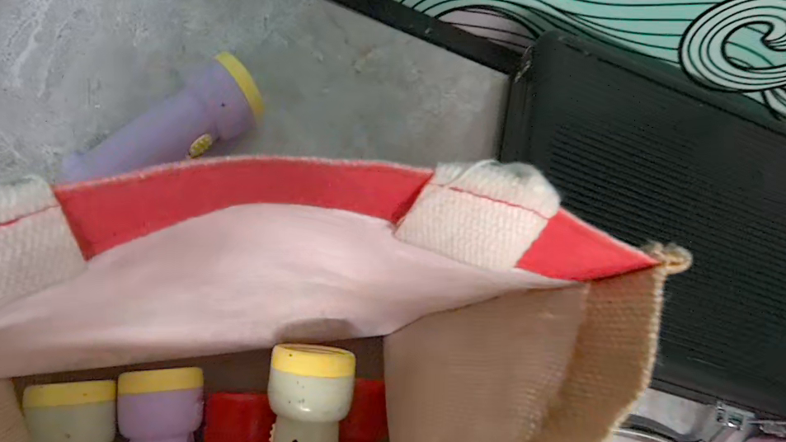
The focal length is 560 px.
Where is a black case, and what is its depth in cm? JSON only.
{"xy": [674, 162], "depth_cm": 39.8}
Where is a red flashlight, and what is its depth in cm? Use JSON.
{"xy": [239, 416], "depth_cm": 30.3}
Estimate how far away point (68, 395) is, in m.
0.281
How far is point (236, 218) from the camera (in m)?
0.163
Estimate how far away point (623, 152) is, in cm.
39.1
